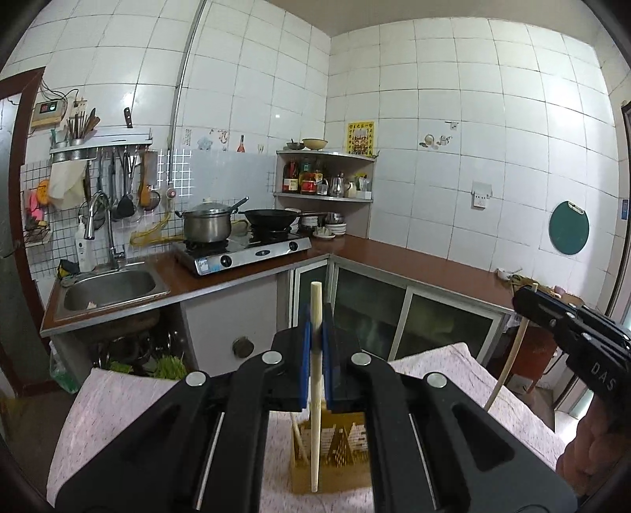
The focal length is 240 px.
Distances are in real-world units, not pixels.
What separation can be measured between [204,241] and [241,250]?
0.18 meters

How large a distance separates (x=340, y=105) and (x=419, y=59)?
0.83 meters

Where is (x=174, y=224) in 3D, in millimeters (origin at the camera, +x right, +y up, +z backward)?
(-823, 162, -1253)

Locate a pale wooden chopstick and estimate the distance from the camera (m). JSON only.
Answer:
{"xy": [316, 395], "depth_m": 0.110}

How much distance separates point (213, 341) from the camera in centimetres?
102.7

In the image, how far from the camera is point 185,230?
1041 mm

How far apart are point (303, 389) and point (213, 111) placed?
1.61 m

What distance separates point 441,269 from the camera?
1.32m

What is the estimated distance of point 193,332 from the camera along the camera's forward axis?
915 millimetres

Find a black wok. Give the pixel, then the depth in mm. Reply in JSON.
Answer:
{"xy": [272, 217], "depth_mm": 1324}

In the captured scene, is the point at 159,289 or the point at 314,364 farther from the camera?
the point at 159,289

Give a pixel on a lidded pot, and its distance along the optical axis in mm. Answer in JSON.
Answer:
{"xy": [207, 225], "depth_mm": 1034}

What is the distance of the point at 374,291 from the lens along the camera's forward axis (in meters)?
1.36

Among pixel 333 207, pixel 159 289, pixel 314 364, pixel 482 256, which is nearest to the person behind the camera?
pixel 314 364

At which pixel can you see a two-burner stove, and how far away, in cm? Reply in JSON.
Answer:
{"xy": [245, 253], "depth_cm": 110.1}

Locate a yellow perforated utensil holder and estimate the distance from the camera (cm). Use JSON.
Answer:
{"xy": [335, 454], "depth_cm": 29.9}

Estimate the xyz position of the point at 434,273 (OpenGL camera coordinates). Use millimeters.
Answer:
(671, -122, -1250)

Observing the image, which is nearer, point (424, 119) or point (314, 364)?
point (314, 364)

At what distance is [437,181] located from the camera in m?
1.49

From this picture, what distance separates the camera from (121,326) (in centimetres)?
68.6

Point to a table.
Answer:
(118, 399)

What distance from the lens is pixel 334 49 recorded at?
1.75 meters

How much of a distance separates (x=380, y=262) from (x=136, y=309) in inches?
48.61
